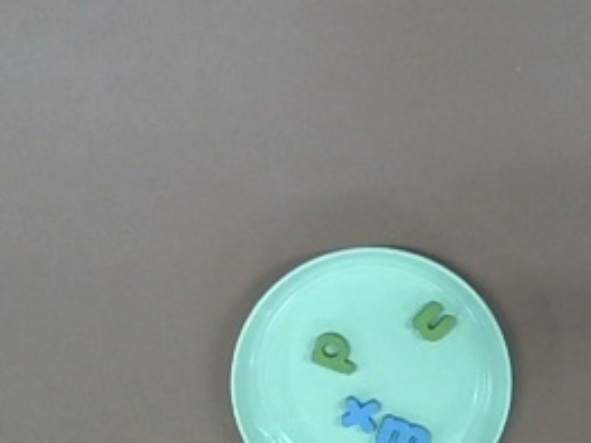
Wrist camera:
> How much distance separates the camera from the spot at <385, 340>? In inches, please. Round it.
25
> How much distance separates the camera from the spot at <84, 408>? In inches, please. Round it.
26
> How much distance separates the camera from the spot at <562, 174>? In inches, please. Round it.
24
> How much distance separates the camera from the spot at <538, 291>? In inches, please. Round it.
25
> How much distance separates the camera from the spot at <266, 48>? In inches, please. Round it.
24
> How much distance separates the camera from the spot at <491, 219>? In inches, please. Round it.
25
